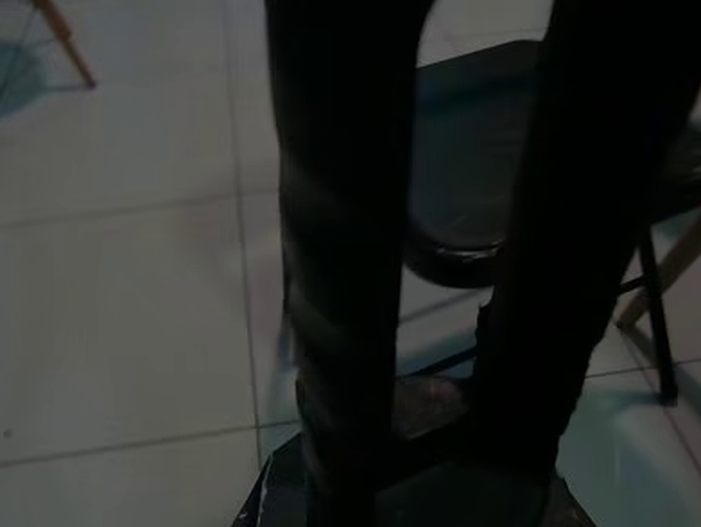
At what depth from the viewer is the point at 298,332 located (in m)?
0.062

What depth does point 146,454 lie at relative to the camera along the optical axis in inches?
37.69

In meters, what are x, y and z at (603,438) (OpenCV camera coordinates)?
(0.329, 0.228, 0.944)

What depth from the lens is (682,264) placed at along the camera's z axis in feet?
3.163

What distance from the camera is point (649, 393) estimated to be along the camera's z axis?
0.992 m

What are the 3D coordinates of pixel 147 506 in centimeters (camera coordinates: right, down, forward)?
(-25.7, 30.8, 89.8)

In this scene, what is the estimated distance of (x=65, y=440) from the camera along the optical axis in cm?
97.8

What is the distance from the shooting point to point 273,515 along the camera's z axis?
7.8 cm

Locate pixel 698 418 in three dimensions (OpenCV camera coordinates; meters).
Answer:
(0.459, 0.205, 0.960)

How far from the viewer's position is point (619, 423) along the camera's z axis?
0.959 metres

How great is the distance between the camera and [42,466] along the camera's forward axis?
3.109 ft

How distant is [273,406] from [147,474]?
0.191 meters

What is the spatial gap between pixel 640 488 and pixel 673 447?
0.080 m

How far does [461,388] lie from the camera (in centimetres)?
6.8
